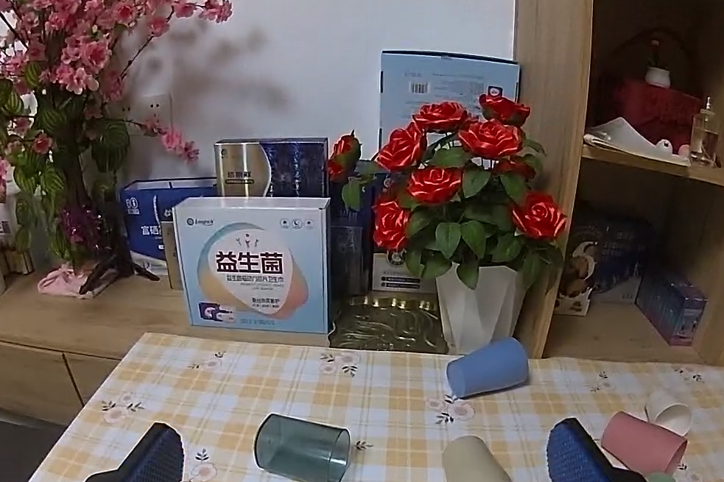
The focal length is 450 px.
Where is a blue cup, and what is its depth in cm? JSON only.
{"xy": [494, 368], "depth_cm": 61.4}
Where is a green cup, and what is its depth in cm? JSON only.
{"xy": [301, 450], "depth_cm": 45.6}
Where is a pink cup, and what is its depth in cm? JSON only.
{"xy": [645, 447], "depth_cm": 45.0}
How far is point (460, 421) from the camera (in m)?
0.59
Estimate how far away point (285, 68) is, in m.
0.89
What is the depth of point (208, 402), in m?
0.60
